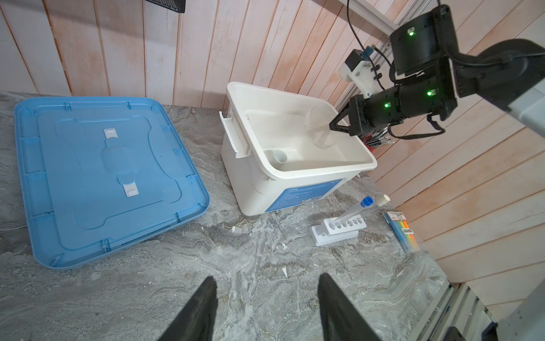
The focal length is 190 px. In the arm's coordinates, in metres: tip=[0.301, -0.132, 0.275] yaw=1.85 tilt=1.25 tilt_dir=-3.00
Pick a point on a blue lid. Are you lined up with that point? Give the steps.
Blue lid: at (112, 185)
Going straight down, the gripper lands at: (195, 340)
Offset right in the image: about -0.192 m
Offset up in the image: about 0.199 m
Image right, in the arm's axes = (cos(yaw), sin(yaw)) = (cos(1.85), sin(1.85)) = (-0.276, 0.961)
Image up, in the arm's axes = (-sin(yaw), cos(yaw)) = (-0.961, -0.276)
Move = offset right * image right + offset up * image up = -0.192 * (-0.276, 0.961) + 0.199 * (-0.961, -0.276) = (-0.138, -0.239) m
Goal = tip + move = (0.301, -0.132) + (-0.138, -0.239) = (0.163, -0.371) m
Length of the move = sqrt((-0.138)^2 + (-0.239)^2) = 0.276 m
Lined up (within 0.02 m)? 0.276 >= 0.02, so no
